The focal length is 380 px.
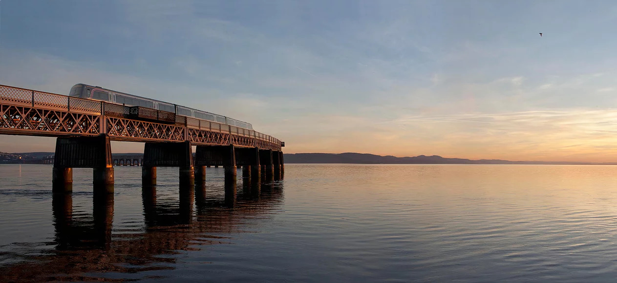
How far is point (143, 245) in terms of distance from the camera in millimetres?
15859

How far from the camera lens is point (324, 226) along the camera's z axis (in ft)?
69.3

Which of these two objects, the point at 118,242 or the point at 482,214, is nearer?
the point at 118,242

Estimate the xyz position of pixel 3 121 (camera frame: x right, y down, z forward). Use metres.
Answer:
(-24.74, -1.63, 30.73)

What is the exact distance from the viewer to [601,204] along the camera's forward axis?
34969mm

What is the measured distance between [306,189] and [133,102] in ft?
81.8

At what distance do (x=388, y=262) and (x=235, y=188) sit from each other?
42889 millimetres

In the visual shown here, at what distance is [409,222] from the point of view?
23.0 metres

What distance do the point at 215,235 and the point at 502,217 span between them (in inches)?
748

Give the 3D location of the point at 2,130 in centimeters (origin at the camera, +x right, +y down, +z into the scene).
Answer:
(-2478, -91, 3069)

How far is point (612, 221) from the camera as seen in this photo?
79.4ft

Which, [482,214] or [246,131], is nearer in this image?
[482,214]

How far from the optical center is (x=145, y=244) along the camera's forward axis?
629 inches

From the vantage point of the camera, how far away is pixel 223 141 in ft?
218

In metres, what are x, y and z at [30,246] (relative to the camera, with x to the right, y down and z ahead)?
(-11.44, 4.30, 15.59)

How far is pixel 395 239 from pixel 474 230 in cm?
557

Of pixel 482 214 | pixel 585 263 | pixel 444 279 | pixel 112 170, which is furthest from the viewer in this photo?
pixel 112 170

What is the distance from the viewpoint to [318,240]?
16875 mm

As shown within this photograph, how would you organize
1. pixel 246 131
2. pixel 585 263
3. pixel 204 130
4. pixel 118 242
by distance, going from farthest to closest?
pixel 246 131 > pixel 204 130 > pixel 118 242 > pixel 585 263

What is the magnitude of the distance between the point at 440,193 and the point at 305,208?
2307 cm

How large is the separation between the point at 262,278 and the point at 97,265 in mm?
5694

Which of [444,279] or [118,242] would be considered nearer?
[444,279]

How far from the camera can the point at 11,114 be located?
3167 centimetres
